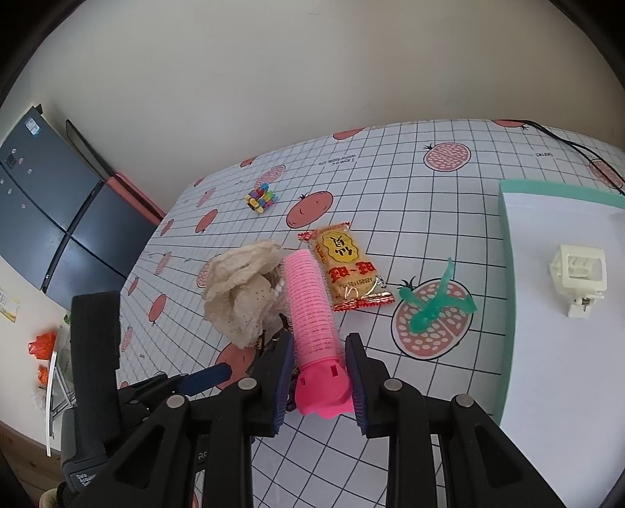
**Estimate how far from the lens the yellow snack packet seen at (346, 265) is. [centimeters]**
I'd estimate 20.0 cm.

**camera to point (308, 287) distance pls
[centimeters]**
It's roughly 13.8 cm from the lens.

**What's the distance from my viewpoint to the teal-rimmed white tray seen at (508, 242)? [centimeters]**
About 14.6 cm from the camera.

**depth from camera for point (431, 154)
[centimeters]**
Point (431, 154) sits about 26.3 cm away.

**Need depth of the pink hair roller seen at (311, 308) from the camera. [centimeters]**
It's roughly 12.9 cm from the lens.

**point (288, 190) or point (244, 319) nearer to camera**
The closer one is point (244, 319).

**Please tell me the depth of point (307, 280) as seen from the camera. [centimeters]**
14.1 cm.

**I want to know how far point (241, 311) is from the camera. [centimeters]**
Approximately 20.7 cm.

